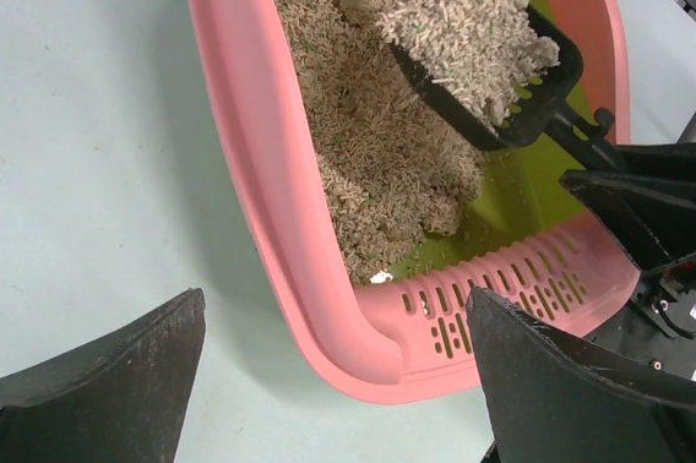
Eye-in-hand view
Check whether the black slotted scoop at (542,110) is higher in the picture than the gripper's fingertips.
yes
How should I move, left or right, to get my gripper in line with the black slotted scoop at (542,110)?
right
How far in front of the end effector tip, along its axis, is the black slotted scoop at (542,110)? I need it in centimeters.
15.7
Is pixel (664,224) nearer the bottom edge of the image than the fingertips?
no
